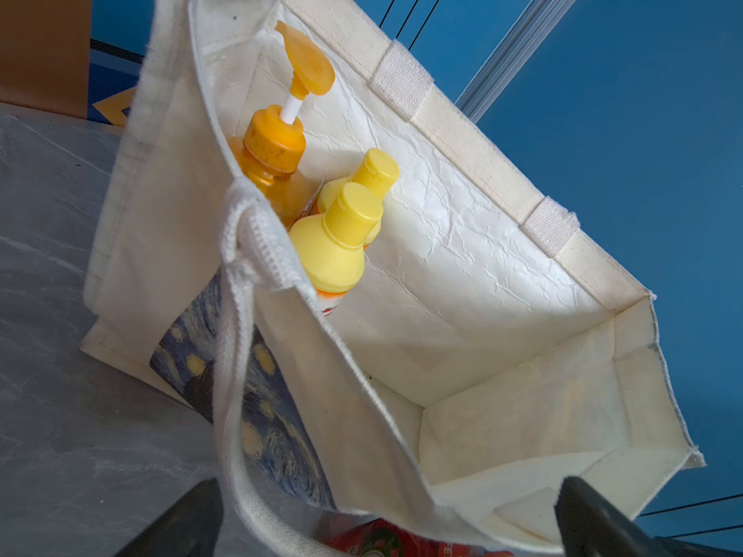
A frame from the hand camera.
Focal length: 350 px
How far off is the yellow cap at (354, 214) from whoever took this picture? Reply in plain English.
Estimated at 8.0 inches.
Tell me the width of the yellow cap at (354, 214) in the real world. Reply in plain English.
Something like 1.0 inches.
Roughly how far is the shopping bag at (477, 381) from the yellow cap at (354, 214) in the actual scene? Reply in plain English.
Around 10.6 inches.
